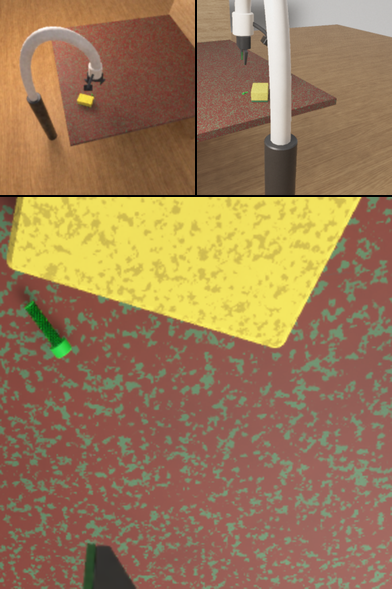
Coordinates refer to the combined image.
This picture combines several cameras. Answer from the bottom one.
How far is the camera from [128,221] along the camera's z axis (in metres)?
0.15

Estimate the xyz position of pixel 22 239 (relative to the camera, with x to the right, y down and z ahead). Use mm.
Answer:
(-51, -45, 144)

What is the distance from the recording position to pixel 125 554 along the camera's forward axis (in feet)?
0.86

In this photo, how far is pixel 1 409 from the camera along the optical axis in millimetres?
213

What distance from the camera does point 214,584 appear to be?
28.1 cm

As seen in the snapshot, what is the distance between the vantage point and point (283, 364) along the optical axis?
22.1 centimetres

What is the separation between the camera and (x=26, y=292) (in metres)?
0.19

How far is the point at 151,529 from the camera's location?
25.6cm

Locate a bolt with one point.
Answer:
(48,329)

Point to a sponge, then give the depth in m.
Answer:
(184, 198), 0.146 m

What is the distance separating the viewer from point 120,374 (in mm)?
213
